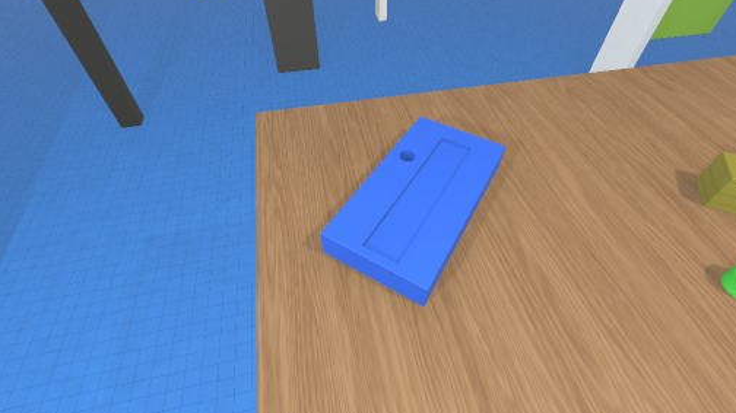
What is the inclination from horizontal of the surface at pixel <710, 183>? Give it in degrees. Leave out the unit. 90
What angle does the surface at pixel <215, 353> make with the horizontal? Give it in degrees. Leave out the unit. 0
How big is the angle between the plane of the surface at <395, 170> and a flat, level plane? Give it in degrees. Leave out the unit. 0
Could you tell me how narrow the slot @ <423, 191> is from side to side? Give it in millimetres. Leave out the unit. 31
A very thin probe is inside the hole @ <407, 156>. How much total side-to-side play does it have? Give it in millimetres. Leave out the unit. 15
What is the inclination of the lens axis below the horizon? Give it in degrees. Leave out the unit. 50
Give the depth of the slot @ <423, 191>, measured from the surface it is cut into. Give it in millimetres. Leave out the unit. 4
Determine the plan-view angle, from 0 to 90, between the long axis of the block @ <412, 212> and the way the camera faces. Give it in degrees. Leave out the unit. 32
